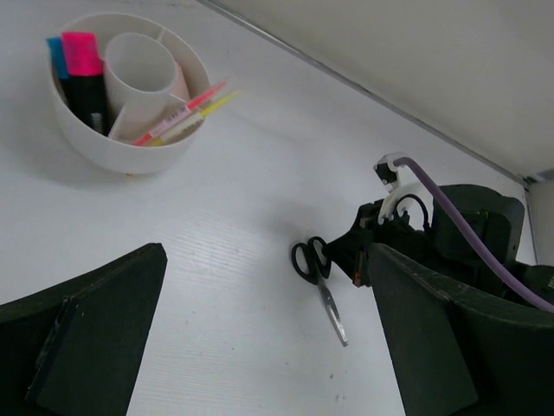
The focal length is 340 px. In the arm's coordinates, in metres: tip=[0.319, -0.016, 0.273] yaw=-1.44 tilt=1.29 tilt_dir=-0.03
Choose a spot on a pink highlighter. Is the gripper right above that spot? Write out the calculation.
Pink highlighter: at (87, 103)
Going straight down, the gripper lands at: (159, 303)
Error right in the picture ~ -0.097 m
Error up in the picture ~ 0.164 m
Picture right, in the arm's axes = (cos(yaw), sin(yaw)) = (cos(-1.44), sin(-1.44)) = (0.130, -0.991)
Picture up, in the arm's axes = (-sin(yaw), cos(yaw)) = (0.991, 0.130)
Move = error right * picture right + error up * picture up = -0.097 * (0.130, -0.991) + 0.164 * (0.991, 0.130) = (0.150, 0.117) m
New position = tip + move = (0.319, -0.016) + (0.150, 0.117) = (0.469, 0.101) m
Distance to move = sqrt(0.150**2 + 0.117**2) = 0.190 m
Lined up (within 0.02 m)? 0.190 >= 0.02, so no
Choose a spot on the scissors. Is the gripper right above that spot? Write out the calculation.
Scissors: at (318, 272)
Going straight down, the gripper lands at: (159, 303)
Error right in the picture ~ 0.208 m
Error up in the picture ~ 0.049 m
Picture right, in the arm's axes = (cos(yaw), sin(yaw)) = (cos(-1.44), sin(-1.44)) = (0.130, -0.991)
Picture up, in the arm's axes = (-sin(yaw), cos(yaw)) = (0.991, 0.130)
Move = error right * picture right + error up * picture up = 0.208 * (0.130, -0.991) + 0.049 * (0.991, 0.130) = (0.076, -0.200) m
New position = tip + move = (0.319, -0.016) + (0.076, -0.200) = (0.395, -0.216) m
Distance to move = sqrt(0.076**2 + (-0.200)**2) = 0.214 m
Lined up (within 0.02 m)? 0.214 >= 0.02, so no
